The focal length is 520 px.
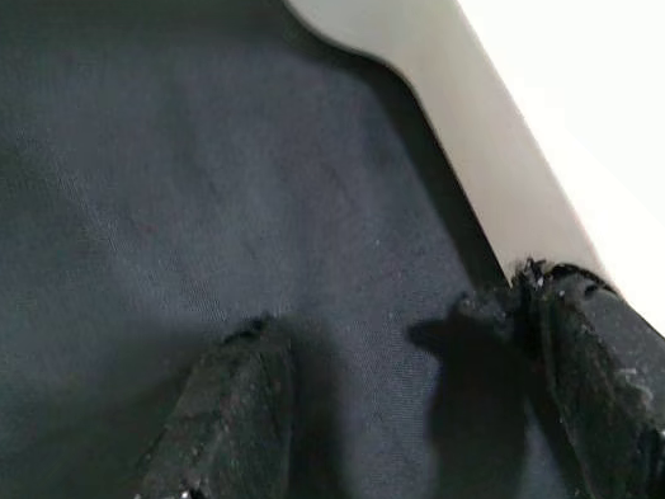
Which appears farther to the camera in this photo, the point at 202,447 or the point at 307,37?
the point at 307,37

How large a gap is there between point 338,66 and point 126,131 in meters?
0.054

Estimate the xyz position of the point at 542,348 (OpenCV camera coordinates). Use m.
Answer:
(0.038, 0.018, 0.091)

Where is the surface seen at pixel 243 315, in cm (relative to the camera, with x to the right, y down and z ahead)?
(-1.9, 1.5, 11.3)

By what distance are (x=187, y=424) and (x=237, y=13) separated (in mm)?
106

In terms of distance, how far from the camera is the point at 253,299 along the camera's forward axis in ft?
0.375

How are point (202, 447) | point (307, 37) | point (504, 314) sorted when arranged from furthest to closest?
point (307, 37), point (504, 314), point (202, 447)

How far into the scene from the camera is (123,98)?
0.409ft

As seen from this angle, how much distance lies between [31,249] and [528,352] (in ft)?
0.340

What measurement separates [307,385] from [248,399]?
0.114 ft

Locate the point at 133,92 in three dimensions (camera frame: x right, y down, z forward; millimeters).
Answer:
(-47, -37, 125)

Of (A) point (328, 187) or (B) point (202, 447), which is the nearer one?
(B) point (202, 447)

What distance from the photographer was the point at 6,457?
10.0 cm

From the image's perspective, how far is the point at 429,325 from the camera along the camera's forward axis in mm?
116

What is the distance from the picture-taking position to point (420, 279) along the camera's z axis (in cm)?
11.6

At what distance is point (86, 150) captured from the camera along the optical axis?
119 millimetres

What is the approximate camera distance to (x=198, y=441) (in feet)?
0.217

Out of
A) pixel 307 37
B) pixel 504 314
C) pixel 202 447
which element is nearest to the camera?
pixel 202 447

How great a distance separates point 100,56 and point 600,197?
0.376 ft

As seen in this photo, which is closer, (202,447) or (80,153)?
(202,447)

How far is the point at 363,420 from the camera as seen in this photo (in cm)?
10.8

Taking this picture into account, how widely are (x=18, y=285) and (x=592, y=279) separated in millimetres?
111

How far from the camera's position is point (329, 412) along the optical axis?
10.8 cm
